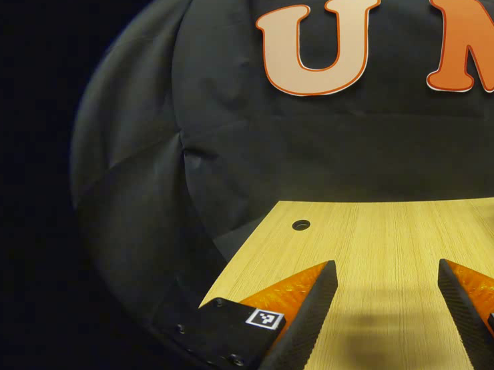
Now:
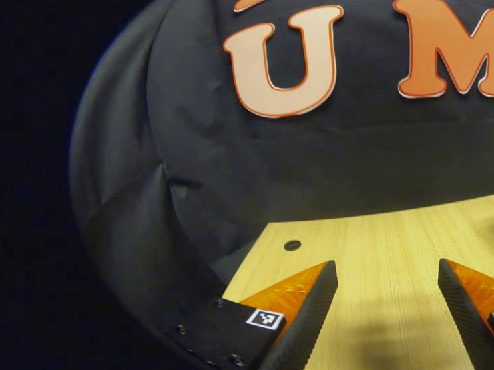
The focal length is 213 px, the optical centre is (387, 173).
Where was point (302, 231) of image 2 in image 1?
[312, 211]
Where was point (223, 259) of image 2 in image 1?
[227, 234]
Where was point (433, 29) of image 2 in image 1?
[467, 27]
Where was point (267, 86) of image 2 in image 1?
[296, 65]
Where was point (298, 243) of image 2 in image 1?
[307, 223]
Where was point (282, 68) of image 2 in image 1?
[314, 49]
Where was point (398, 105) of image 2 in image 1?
[424, 96]
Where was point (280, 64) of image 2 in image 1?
[311, 45]
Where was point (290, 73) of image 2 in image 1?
[321, 55]
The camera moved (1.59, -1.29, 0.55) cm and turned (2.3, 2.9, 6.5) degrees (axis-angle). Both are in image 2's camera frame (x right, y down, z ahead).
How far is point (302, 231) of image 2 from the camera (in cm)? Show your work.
In image 1: (312, 211)
Lens distortion: too large to triangulate
Depth by eye ≈ 56.4 cm
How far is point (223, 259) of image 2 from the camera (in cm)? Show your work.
In image 1: (227, 234)
Lens distortion: too large to triangulate
Depth by eye ≈ 49.4 cm
